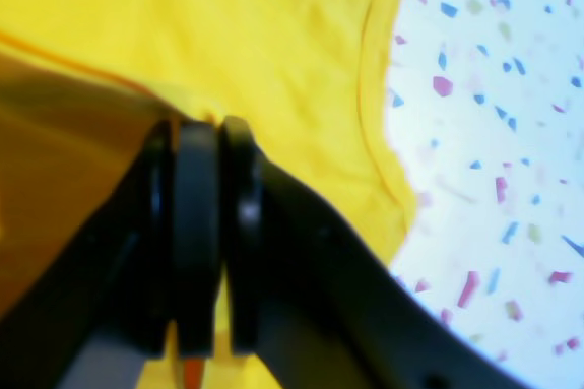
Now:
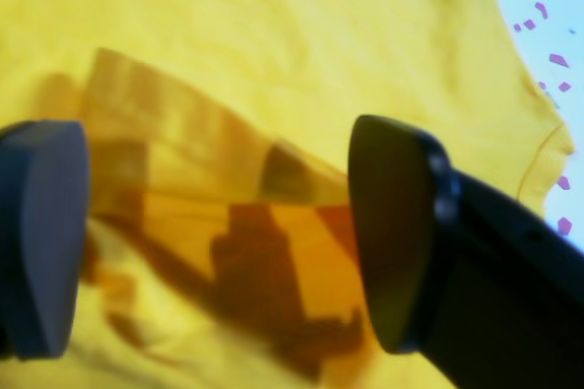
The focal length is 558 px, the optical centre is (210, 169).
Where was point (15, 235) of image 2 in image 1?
on the gripper
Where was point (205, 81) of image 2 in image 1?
out of view
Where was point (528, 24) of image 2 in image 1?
out of view
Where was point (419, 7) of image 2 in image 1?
out of view
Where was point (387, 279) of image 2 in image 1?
on the gripper
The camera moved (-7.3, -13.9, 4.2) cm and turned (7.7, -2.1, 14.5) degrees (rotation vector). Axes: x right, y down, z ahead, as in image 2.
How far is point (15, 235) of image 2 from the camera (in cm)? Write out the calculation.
Match in image 1: it moves with the camera, so can't triangulate
Depth by eye ≈ 8.0 cm
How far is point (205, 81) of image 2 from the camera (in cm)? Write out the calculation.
Match in image 1: out of view, so can't triangulate
Depth by eye ≈ 23.9 cm
